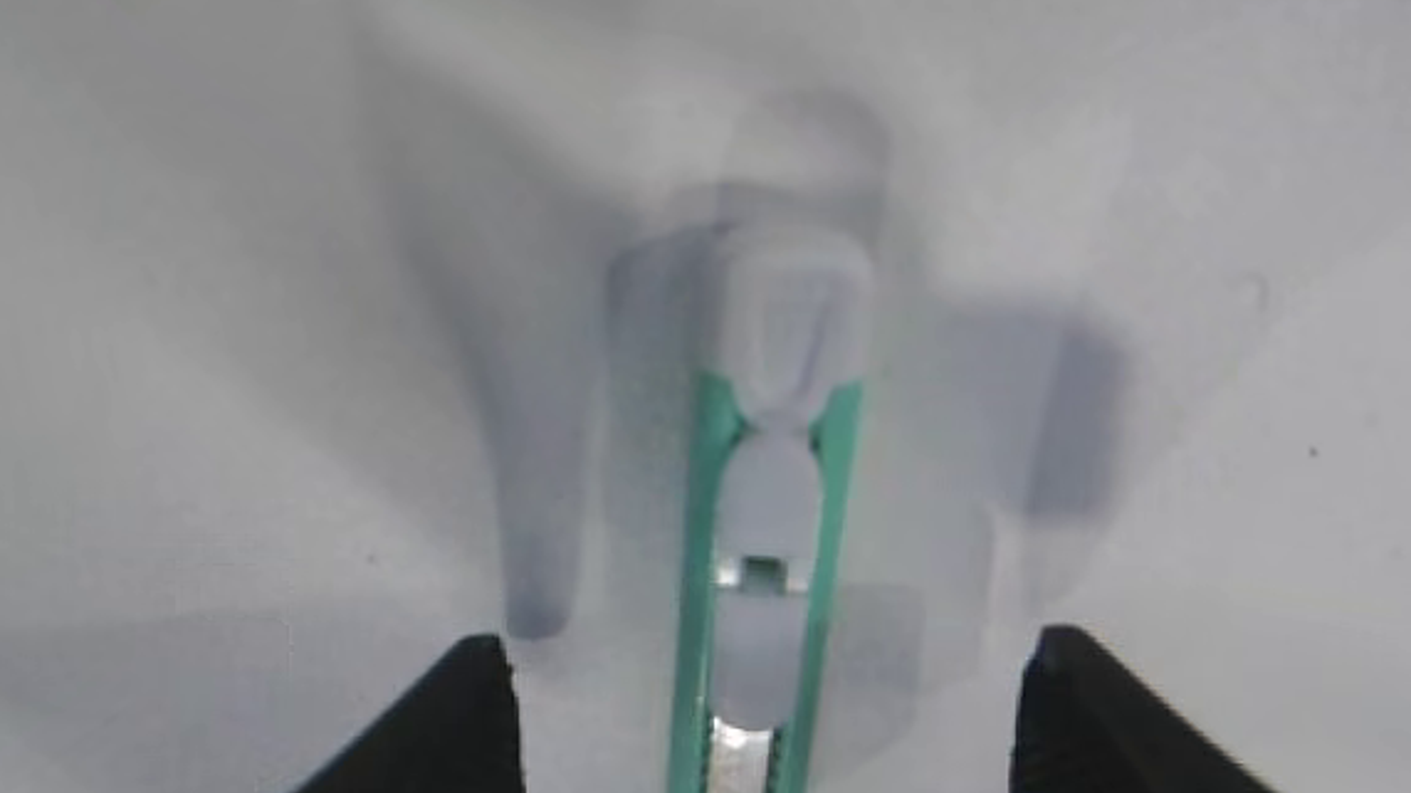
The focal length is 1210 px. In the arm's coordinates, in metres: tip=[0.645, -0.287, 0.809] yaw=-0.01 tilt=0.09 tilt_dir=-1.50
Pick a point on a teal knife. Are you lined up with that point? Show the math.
Teal knife: pixel (764, 608)
Going straight down, the gripper lands at: (761, 667)
Offset right in the picture ≈ 0.000 m
Offset up in the picture ≈ 0.008 m
Picture right, in the arm's axes = (cos(yaw), sin(yaw)) = (cos(-0.01), sin(-0.01)) = (1.000, -0.010)
Picture up, in the arm's axes = (-sin(yaw), cos(yaw)) = (0.010, 1.000)
Move = offset right × picture right + offset up × picture up = 0.000 × (1.000, -0.010) + 0.008 × (0.010, 1.000) = (0.000, 0.008) m
Target = tip + move = (0.645, -0.287) + (0.000, 0.008) = (0.645, -0.279) m
Distance to move = √(0.000² + 0.008²) = 0.008 m
Lined up (within 0.02 m)? 0.008 < 0.02, so yes
